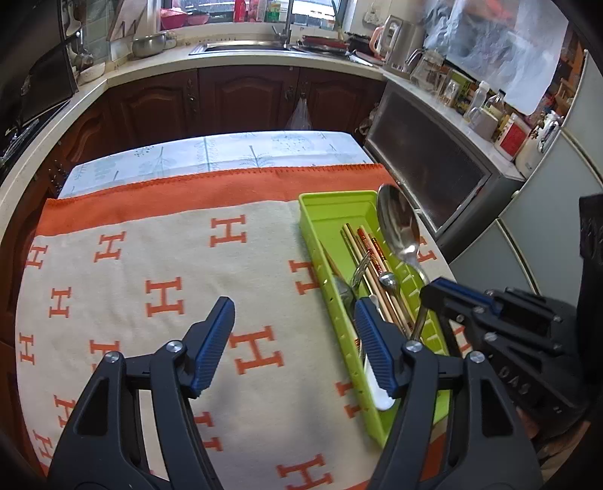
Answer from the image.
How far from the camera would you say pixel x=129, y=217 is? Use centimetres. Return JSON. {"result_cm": 25.9}
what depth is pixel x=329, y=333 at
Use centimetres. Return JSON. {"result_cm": 22.1}
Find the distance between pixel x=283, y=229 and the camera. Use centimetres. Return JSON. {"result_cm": 28.8}
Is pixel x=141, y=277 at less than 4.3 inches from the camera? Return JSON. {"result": false}
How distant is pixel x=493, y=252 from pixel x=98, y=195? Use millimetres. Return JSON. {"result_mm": 873}
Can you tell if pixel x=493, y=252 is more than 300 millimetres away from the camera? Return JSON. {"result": true}
